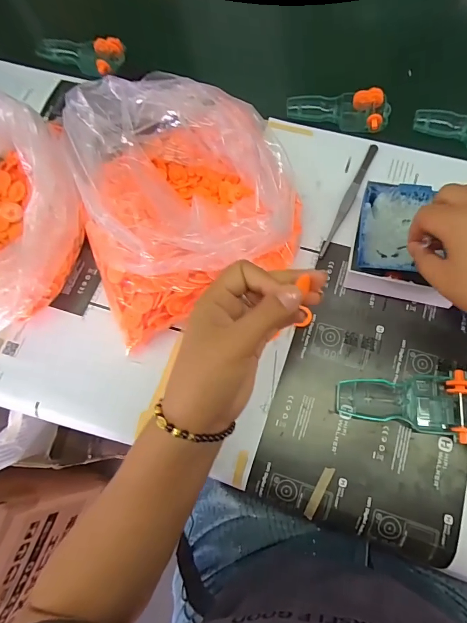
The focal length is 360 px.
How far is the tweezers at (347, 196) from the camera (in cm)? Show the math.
Edge pixels: (374, 144), (320, 260)
Real span parallel to the image plane ~ 14.1 cm
Span in the image = sqrt((374 - 320)**2 + (260 - 144)**2) = 128 px
Distance = focal length * real span / span in the image = 360 * 14.1 / 128 = 39.7 cm
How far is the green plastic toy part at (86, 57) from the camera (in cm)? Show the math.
Edge pixels: (36, 54), (126, 51)
Real span parallel to the image plane ~ 11.9 cm
Span in the image = sqrt((126 - 36)**2 + (54 - 51)**2) = 90 px
Distance = focal length * real span / span in the image = 360 * 11.9 / 90 = 47.6 cm
